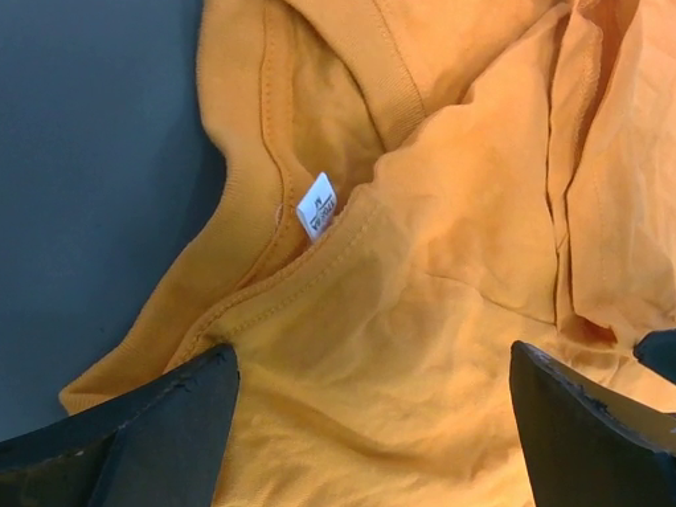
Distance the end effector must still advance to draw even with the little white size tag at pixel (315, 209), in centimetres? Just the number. 3.2
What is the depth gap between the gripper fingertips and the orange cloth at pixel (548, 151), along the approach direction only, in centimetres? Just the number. 9.1
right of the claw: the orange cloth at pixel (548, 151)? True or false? true
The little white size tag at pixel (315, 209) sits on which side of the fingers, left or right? left
